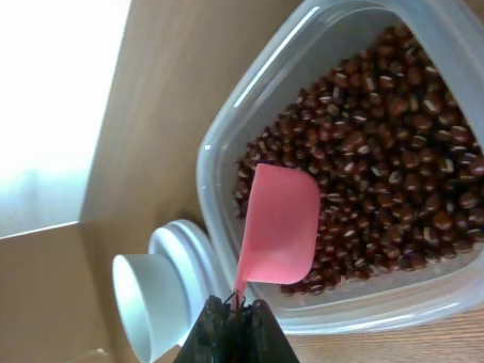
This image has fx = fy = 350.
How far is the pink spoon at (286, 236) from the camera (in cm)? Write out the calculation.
Actual size ~ 2.4 cm
Endpoints: (245, 229), (315, 241)
Apparent size = sqrt((315 - 245)**2 + (241 - 229)**2) = 71 px
Distance from the camera = focal length * actual size / apparent size = 350 * 2.4 / 71 = 11.8 cm
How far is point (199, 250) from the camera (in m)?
0.350
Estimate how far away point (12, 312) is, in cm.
97.0
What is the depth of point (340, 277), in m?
0.170
